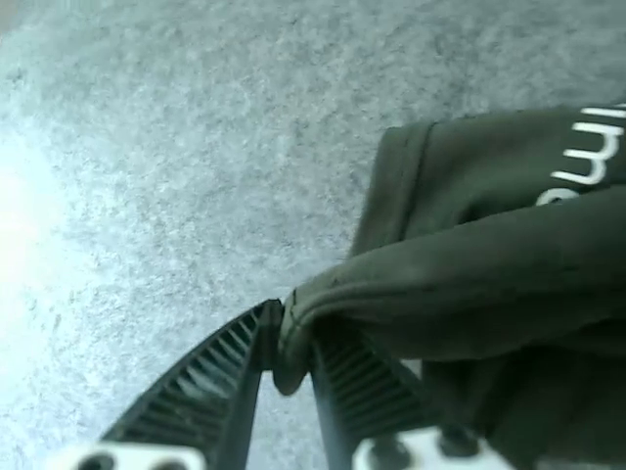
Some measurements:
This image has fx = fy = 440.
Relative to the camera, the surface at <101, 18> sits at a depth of 31.8 centimeters.
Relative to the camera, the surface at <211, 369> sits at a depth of 10.0 centimeters.
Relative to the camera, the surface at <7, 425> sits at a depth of 30.3 centimeters.
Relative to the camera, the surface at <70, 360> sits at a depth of 27.7 centimeters.
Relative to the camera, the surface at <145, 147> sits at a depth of 27.1 centimeters.
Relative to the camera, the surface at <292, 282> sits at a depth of 20.3 centimeters.
